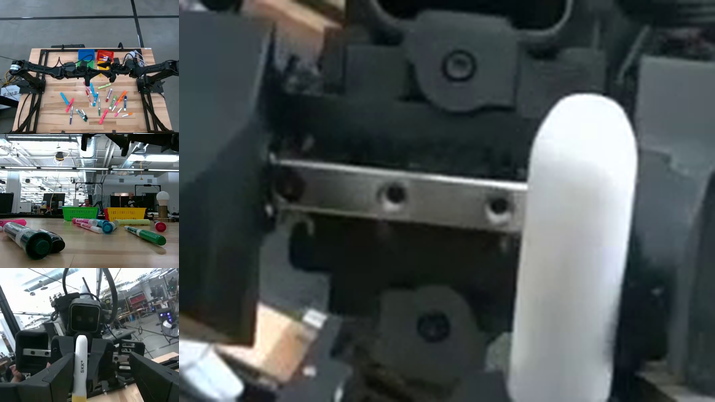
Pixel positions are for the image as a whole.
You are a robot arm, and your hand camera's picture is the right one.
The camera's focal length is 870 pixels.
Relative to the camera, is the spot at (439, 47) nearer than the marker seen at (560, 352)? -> No.
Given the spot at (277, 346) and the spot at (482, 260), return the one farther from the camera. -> spot at (277, 346)
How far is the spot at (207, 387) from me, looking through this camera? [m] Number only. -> 0.576
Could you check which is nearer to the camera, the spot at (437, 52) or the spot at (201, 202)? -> spot at (201, 202)
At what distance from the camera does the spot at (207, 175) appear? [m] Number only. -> 0.114
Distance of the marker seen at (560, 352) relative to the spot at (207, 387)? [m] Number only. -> 0.526
